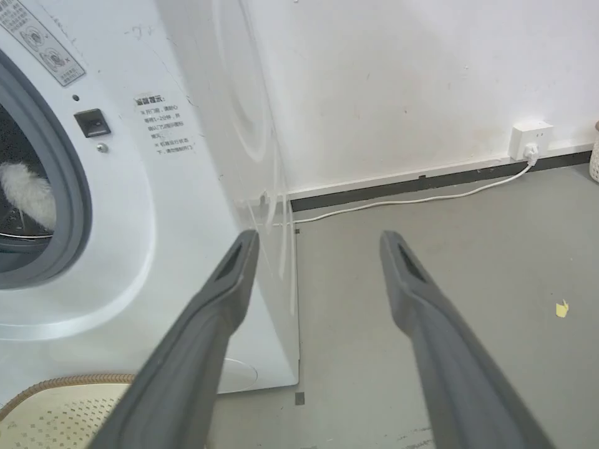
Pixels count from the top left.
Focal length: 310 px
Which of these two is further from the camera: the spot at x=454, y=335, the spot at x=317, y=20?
the spot at x=317, y=20

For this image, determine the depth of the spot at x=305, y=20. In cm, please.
about 65.6 cm

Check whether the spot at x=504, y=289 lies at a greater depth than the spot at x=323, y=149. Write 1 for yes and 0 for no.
0

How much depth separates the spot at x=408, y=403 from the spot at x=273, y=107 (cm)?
about 29.3 cm

